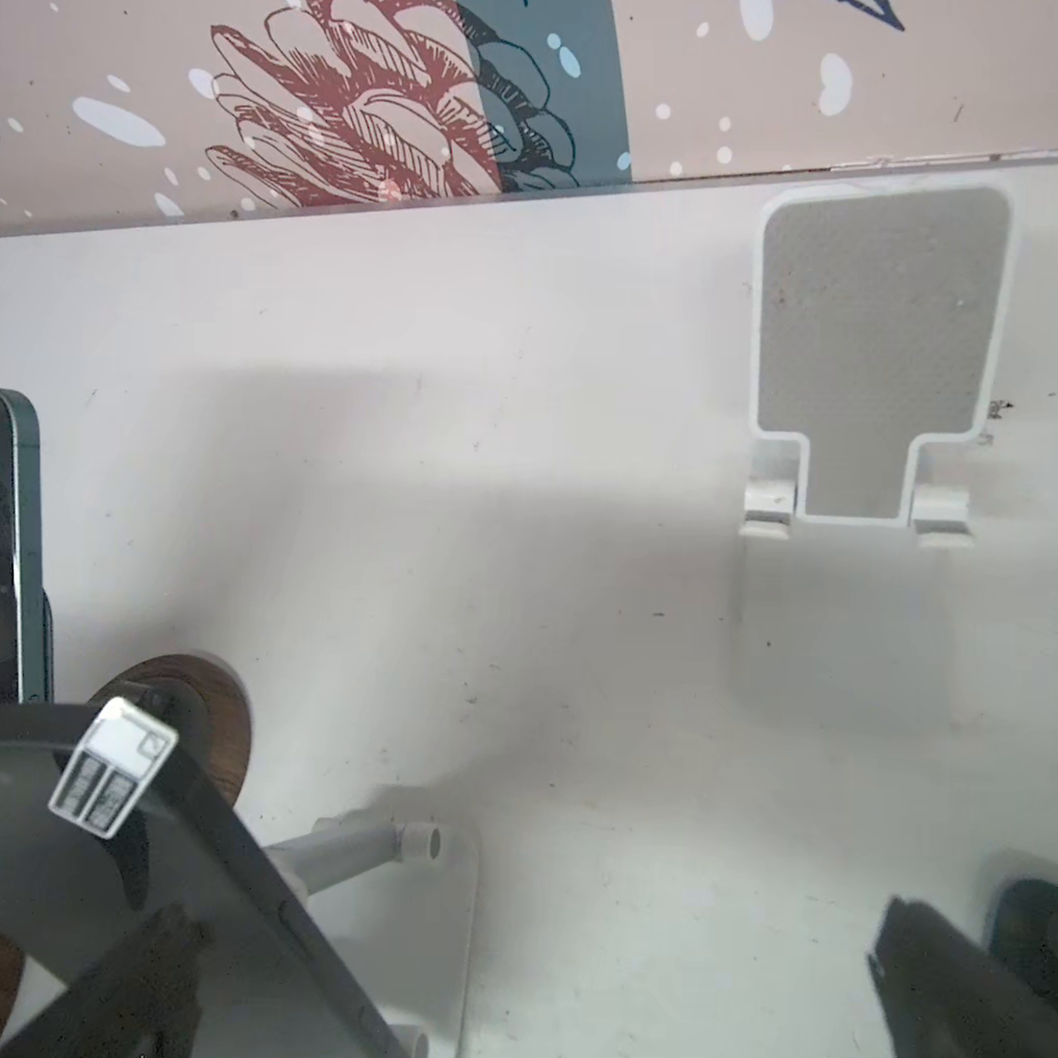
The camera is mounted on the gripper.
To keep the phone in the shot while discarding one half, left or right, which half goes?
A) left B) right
B
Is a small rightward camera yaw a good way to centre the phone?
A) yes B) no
B
